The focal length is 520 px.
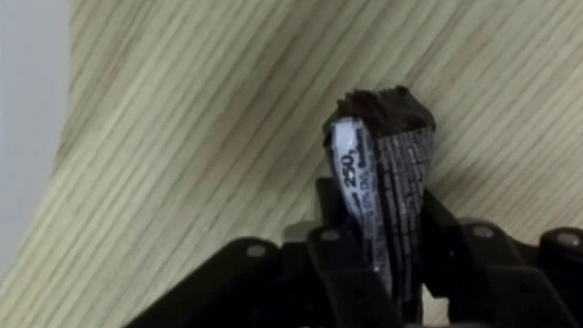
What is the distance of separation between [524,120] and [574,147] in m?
0.019

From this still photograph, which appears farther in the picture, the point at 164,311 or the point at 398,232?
the point at 398,232

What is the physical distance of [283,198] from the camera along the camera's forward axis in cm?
17.4

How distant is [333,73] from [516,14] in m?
0.058

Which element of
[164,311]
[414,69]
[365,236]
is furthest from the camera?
[414,69]

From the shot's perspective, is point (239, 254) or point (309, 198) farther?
point (309, 198)

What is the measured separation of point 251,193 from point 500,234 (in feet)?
0.262

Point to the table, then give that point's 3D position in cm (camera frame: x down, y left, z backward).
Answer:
[216, 85], at (-2.5, 2.4, -16.5)

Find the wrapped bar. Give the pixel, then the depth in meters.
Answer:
[389,165], 0.140 meters

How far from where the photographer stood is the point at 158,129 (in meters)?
0.168

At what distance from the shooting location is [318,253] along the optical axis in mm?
117

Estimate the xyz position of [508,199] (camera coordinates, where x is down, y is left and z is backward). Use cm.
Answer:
(1.2, -7.2, -17.4)

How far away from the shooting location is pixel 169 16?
159mm

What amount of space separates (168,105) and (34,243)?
0.069 meters

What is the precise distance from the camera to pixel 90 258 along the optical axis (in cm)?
17.9

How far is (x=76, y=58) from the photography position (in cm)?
16.2

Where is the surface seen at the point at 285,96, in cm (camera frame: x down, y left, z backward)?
(-2.2, 0.2, -16.5)

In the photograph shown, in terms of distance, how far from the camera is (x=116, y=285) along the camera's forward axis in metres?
0.182

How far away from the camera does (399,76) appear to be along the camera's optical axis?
6.46 inches

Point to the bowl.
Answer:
[32, 35]
